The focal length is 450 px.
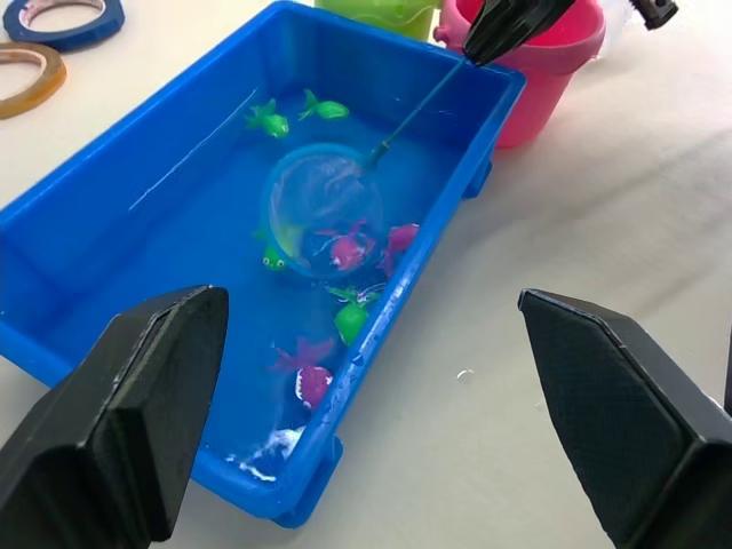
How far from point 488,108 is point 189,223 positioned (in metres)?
0.193

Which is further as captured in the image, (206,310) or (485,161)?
(485,161)

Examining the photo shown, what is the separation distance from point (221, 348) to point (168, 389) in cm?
3.0

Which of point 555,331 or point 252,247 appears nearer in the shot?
point 555,331

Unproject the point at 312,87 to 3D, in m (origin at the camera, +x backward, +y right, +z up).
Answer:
(-0.324, -0.037, 0.136)

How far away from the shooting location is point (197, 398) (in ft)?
0.250

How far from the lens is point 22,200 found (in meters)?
0.201

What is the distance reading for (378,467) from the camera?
0.202 metres

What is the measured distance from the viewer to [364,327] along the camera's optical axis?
0.175m

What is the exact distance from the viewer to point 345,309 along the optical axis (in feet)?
0.744

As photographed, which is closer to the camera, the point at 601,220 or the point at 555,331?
the point at 555,331

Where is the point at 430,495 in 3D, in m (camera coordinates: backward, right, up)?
(-0.196, 0.029, -0.097)

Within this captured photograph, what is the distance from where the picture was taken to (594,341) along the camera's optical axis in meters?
0.072

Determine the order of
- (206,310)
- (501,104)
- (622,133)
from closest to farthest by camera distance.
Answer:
(206,310)
(501,104)
(622,133)

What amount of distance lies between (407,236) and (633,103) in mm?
250

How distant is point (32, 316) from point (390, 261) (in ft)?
0.591

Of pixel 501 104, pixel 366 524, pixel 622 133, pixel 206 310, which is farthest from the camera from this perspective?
pixel 622 133

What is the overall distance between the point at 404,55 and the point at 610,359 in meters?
0.257

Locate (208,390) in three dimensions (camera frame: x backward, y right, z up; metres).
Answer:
(-0.084, -0.029, -0.022)

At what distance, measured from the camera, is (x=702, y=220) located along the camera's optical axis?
29.2 cm

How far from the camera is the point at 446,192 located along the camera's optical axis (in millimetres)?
207

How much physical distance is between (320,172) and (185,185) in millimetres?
85

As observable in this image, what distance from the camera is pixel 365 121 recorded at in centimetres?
31.7
